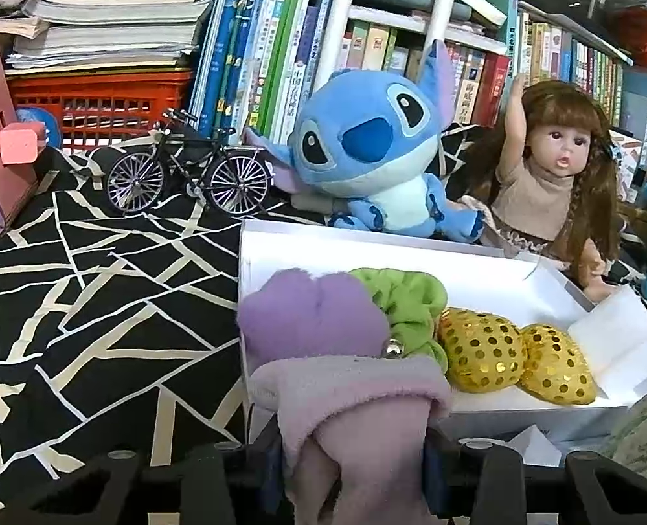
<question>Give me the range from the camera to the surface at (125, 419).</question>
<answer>Around 22.5cm.</answer>
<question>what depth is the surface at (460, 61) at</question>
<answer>55.2cm, roughly.</answer>
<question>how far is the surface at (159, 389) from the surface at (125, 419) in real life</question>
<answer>3.0cm or so.</answer>
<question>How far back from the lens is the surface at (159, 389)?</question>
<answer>25.1cm or so.</answer>
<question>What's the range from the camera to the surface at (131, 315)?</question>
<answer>The depth is 30.5cm.</answer>
